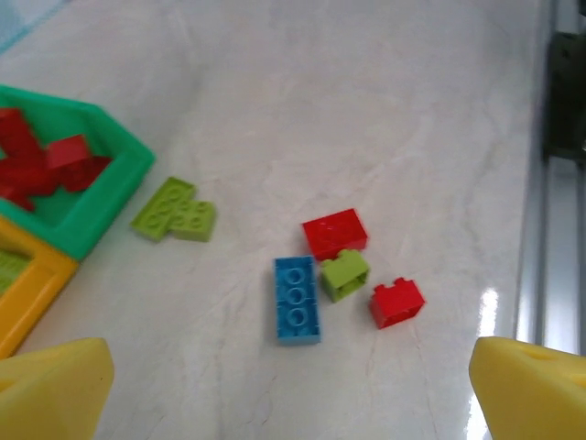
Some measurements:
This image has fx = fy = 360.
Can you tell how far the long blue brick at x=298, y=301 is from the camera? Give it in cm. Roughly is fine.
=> 27cm
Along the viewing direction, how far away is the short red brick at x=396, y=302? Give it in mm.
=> 250mm
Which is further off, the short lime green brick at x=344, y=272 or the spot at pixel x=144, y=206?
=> The spot at pixel x=144, y=206
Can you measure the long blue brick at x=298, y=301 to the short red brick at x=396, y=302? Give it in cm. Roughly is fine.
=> 7cm
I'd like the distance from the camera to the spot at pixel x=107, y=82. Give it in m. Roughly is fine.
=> 0.46m
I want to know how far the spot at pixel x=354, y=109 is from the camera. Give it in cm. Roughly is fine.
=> 40cm
